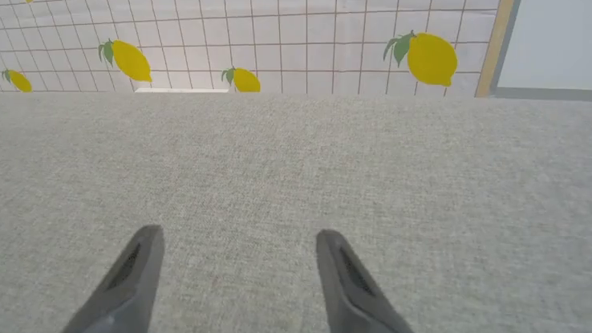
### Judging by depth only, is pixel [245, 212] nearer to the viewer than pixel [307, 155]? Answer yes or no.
Yes

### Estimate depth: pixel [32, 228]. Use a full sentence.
The distance from the camera to pixel [32, 228] comes out to 15.2 cm.

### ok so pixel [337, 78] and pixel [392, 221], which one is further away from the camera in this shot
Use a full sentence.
Comparing pixel [337, 78] with pixel [392, 221], the object at greater depth is pixel [337, 78].

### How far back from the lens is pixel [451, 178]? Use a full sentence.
The distance from the camera to pixel [451, 178] comes out to 18.3 cm.

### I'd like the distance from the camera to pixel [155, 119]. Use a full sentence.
Along the camera's viewing axis, pixel [155, 119] is 24.5 cm out.

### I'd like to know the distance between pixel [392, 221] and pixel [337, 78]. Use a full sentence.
The vector from pixel [392, 221] to pixel [337, 78] has a length of 67.2 cm.

